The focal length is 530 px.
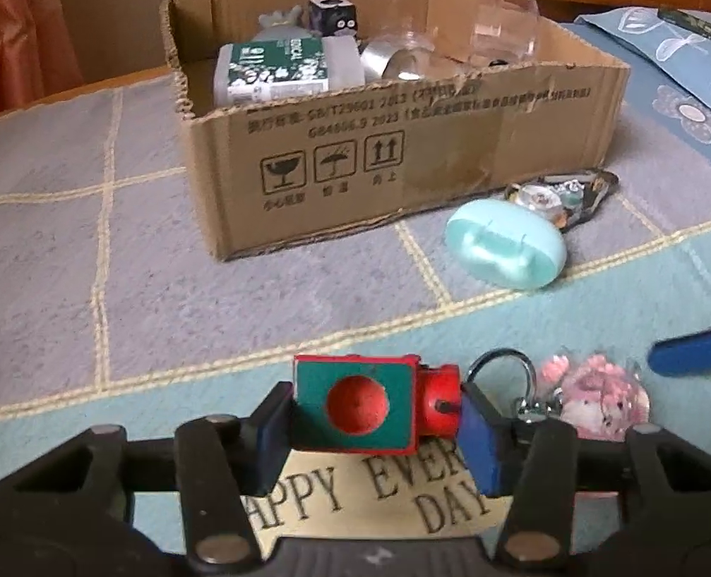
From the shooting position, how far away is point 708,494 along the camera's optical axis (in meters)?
0.06

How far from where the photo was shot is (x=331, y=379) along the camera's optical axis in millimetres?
144

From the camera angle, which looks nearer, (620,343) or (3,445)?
(3,445)

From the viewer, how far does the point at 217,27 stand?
38.4 cm

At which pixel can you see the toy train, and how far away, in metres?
(378,414), 0.145 metres

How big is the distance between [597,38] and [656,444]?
922mm

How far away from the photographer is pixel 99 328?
0.710 feet

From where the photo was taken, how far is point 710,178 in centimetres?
32.3

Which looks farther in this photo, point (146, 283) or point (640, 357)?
point (146, 283)

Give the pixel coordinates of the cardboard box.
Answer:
(385, 135)

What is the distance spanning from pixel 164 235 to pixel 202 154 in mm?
75

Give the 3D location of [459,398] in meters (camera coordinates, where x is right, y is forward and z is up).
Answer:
(0.029, 0.144, -0.031)

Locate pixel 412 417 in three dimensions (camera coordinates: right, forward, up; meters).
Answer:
(0.016, 0.143, -0.036)

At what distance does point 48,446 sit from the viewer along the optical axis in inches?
6.88

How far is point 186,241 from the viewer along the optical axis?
0.846ft

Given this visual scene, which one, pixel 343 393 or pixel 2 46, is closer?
pixel 343 393

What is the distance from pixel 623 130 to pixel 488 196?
0.563 feet

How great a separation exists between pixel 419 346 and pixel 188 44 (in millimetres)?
321

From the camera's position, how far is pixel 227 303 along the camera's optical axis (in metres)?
0.23
